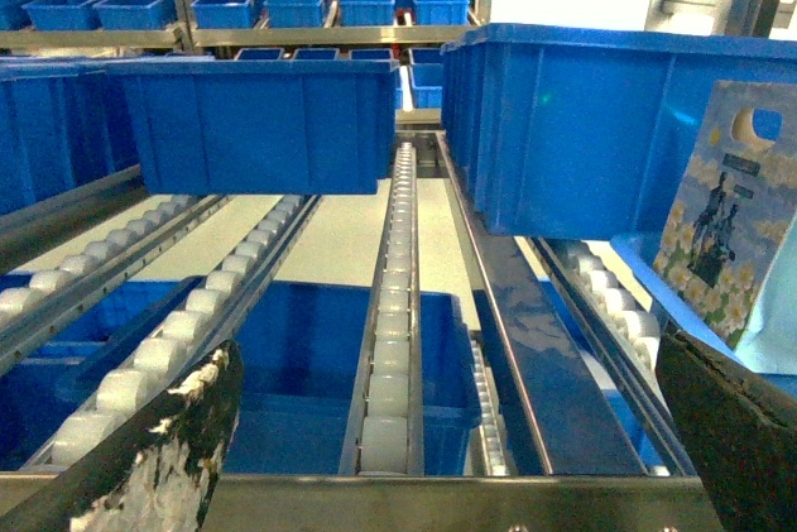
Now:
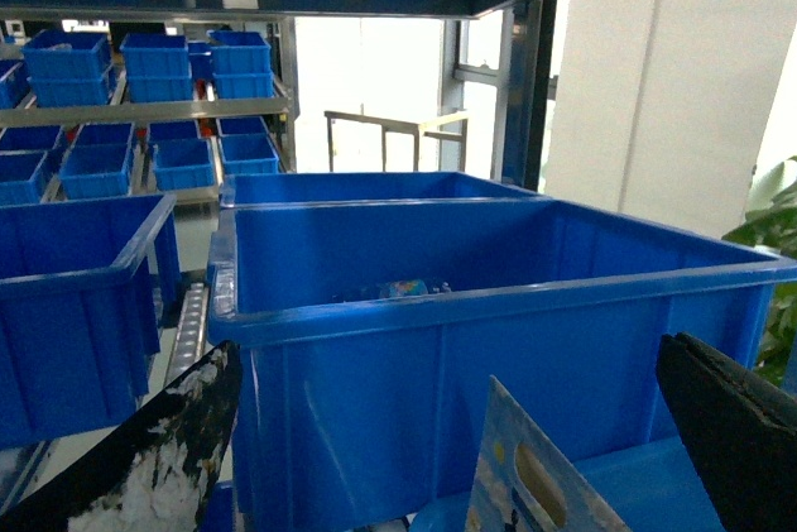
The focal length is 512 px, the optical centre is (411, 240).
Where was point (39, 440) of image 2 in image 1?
[312, 193]
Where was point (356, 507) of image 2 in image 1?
[569, 216]
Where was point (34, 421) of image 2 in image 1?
[311, 179]
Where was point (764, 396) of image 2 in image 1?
on the gripper
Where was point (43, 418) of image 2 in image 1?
[316, 178]
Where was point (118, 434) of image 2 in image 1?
on the gripper
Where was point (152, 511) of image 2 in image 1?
on the gripper
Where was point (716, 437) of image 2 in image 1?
on the gripper
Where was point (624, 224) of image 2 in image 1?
out of view
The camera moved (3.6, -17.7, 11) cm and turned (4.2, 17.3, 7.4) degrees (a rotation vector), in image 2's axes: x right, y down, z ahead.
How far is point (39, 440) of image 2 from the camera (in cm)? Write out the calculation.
In image 1: (312, 193)
Lens distortion: small
Without the rotation = (312, 193) rotated by (-4.2, -17.3, -7.4) degrees = (133, 253)
Parallax in y = 253 - 440 = -187 px
Pixels from centre = 253 - 240 = 13 px
Depth = (focal length * move down - pixels from centre * move ahead) / parallax = (512 * (-17.7) - 13 * 11) / (-187) = (-9062.4 - 143) / (-187) = -9205.4 / (-187) = 49.2 cm
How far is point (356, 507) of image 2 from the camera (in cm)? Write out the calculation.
In image 1: (569, 216)
Lens distortion: small
Without the rotation = (569, 216) rotated by (-4.2, -17.3, -7.4) degrees = (408, 244)
Parallax in y = 244 - 507 = -263 px
Pixels from centre = 244 - 240 = 4 px
Depth = (focal length * move down - pixels from centre * move ahead) / parallax = (512 * (-17.7) - 4 * 11) / (-263) = (-9062.4 - 44) / (-263) = -9106.4 / (-263) = 34.6 cm
